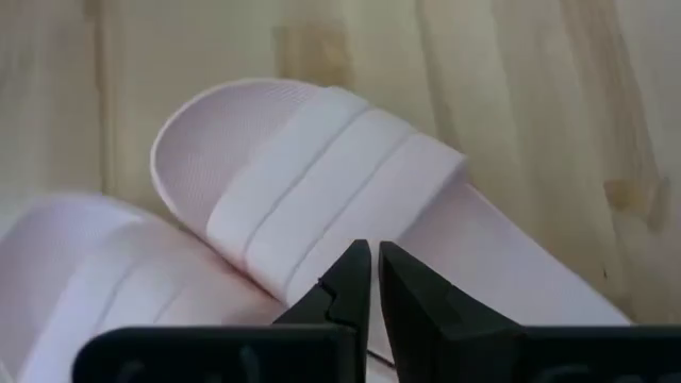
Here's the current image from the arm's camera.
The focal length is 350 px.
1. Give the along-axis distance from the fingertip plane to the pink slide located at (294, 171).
approximately 4 cm
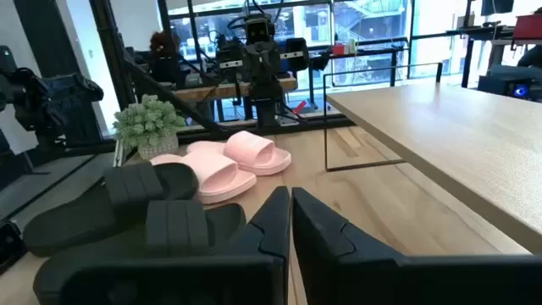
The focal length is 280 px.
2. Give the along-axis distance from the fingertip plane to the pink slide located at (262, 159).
approximately 42 cm
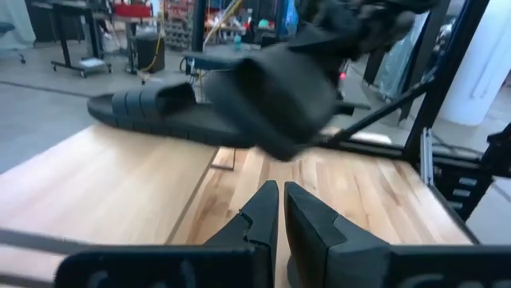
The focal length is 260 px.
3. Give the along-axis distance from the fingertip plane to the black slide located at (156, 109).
approximately 27 cm
